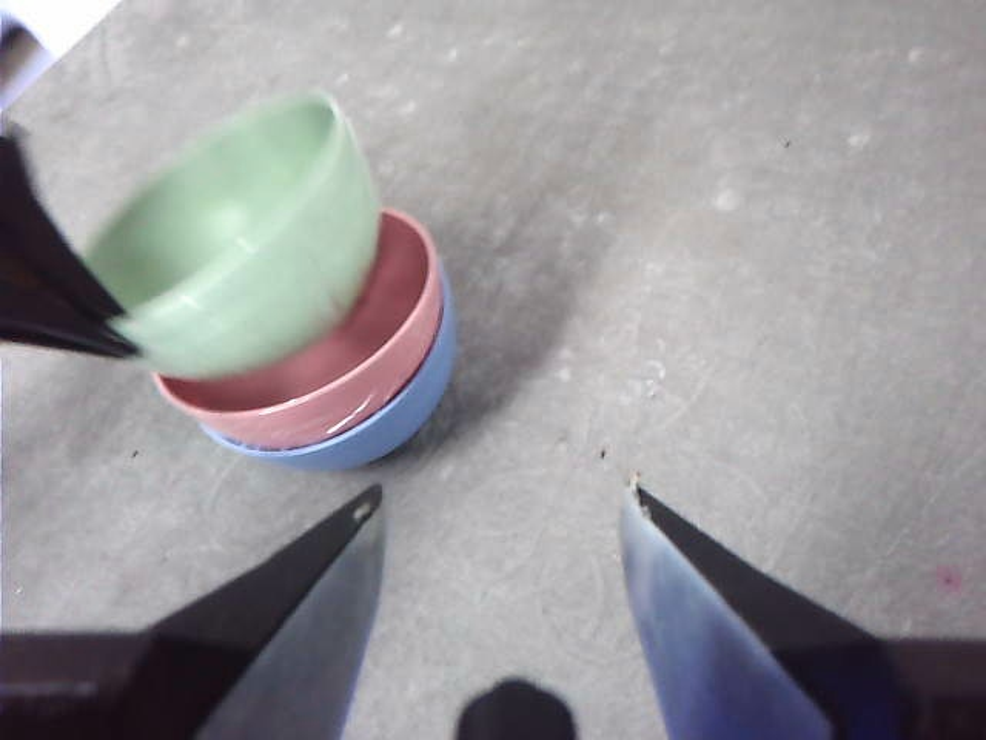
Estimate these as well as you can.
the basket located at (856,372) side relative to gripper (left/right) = basket not found
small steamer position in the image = small steamer not found
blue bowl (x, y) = (409,407)
